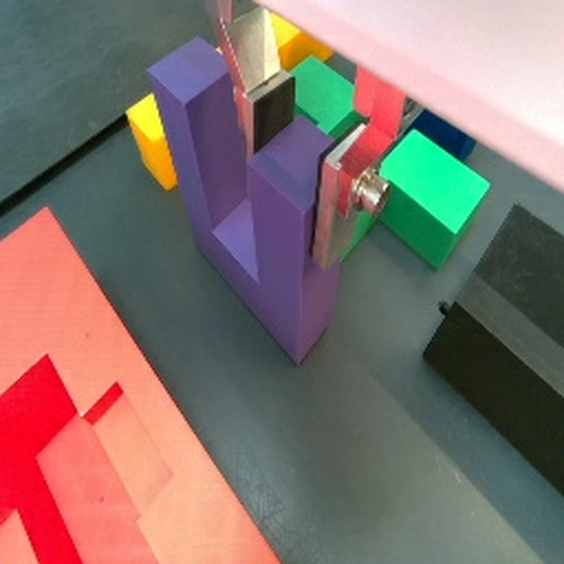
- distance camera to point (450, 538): 16.7 centimeters
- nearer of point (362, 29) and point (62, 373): point (362, 29)
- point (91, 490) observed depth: 17.0 centimeters
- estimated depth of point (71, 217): 25.7 centimeters
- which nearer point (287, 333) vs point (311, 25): point (311, 25)
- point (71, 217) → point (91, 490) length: 15.6 centimeters
